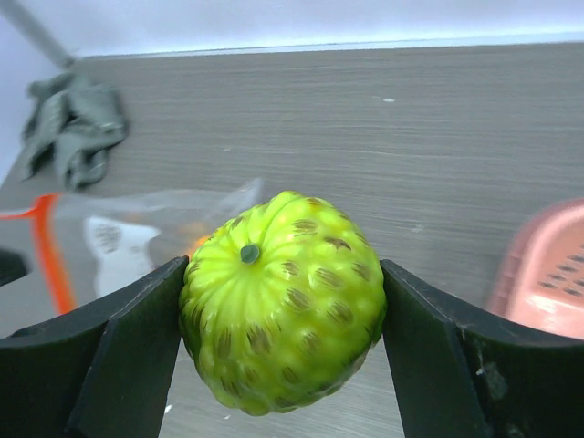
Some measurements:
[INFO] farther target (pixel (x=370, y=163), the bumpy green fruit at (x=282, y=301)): pixel (x=370, y=163)
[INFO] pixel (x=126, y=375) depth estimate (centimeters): 9.1
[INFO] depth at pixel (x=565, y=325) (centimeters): 35.0
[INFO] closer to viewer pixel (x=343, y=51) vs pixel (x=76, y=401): pixel (x=76, y=401)
